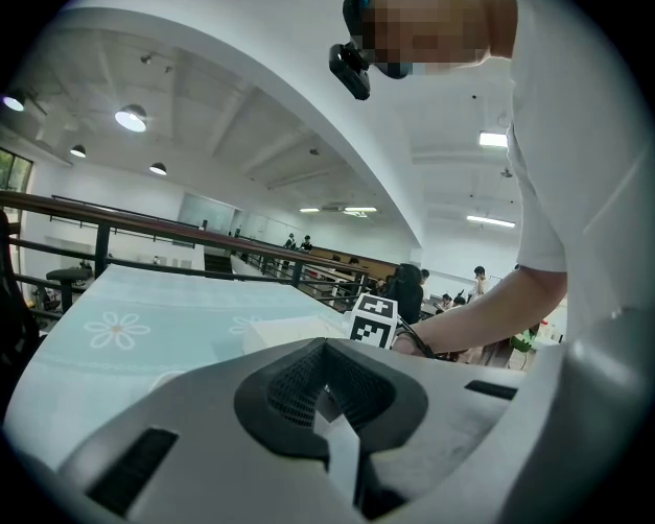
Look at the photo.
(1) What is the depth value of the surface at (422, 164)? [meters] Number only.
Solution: 2.666
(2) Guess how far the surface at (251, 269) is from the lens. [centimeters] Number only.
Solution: 471.6
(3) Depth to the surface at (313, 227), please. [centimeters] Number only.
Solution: 673.6
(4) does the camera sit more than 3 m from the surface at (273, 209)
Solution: Yes.
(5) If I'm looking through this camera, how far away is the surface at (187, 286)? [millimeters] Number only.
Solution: 531
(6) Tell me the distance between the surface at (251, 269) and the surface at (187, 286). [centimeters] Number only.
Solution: 457.0
